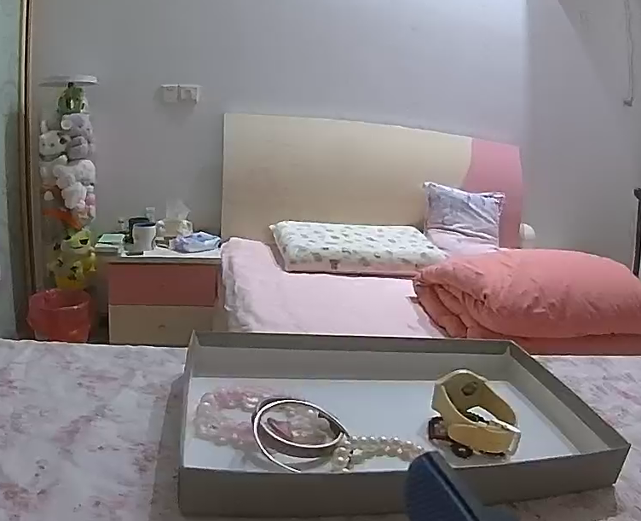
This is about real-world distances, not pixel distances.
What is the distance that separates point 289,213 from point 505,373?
184.2cm

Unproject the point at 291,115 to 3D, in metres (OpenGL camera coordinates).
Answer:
(-0.111, 0.645, -2.281)

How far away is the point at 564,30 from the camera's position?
2505mm

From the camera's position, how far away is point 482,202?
2.389 m

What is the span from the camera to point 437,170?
7.894 ft

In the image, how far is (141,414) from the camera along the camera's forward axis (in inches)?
14.35

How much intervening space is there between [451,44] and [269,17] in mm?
886

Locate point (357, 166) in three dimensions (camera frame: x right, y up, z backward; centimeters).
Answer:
(17.4, 41.6, -232.1)

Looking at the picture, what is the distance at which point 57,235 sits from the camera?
6.603 ft

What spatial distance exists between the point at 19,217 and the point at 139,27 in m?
0.995

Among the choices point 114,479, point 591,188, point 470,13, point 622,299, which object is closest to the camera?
point 114,479

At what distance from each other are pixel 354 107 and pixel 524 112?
94.9cm

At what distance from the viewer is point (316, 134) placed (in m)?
2.265

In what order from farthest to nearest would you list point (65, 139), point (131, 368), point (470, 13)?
point (470, 13) → point (65, 139) → point (131, 368)

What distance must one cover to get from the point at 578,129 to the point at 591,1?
31.64 inches

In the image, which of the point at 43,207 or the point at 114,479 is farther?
the point at 43,207

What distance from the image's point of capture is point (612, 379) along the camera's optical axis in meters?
0.534

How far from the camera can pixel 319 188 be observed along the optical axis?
2298 millimetres

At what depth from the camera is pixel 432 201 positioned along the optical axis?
7.666 ft

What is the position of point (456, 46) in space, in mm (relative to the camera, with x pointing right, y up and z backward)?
(714, 1046, -2386)

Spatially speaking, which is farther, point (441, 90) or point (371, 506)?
point (441, 90)

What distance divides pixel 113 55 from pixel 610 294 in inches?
82.15

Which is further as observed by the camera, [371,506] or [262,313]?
[262,313]
